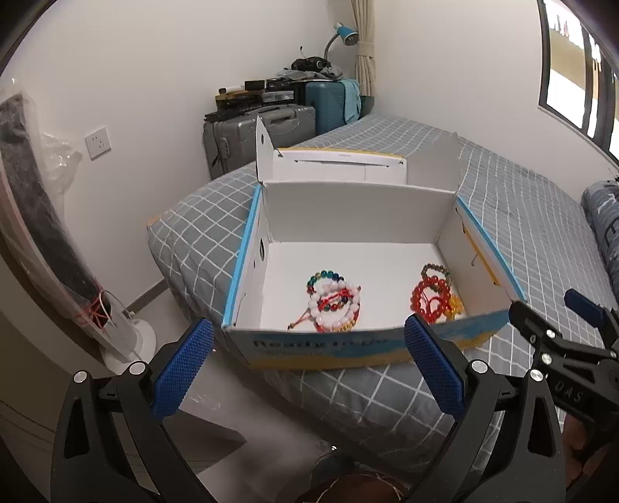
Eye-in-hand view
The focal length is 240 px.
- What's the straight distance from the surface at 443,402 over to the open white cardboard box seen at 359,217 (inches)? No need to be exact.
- Approximately 13 in.
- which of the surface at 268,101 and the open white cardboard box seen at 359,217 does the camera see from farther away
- The surface at 268,101.
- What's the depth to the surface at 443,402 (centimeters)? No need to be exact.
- Approximately 6 cm.
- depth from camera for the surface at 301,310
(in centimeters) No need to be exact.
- Approximately 32 cm.
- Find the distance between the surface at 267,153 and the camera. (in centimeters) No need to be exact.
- Approximately 43 cm.
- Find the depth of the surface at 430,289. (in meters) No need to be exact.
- Approximately 0.34 m.
